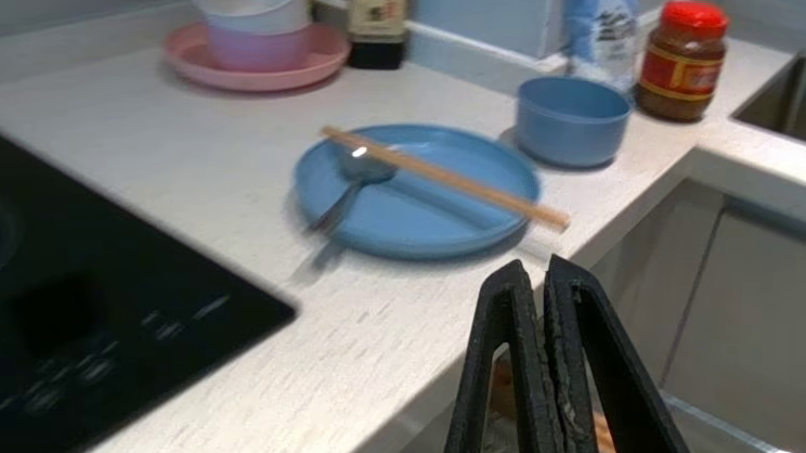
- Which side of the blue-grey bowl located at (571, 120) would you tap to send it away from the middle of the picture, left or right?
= left
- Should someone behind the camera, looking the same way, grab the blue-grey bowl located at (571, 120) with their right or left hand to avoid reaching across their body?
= right
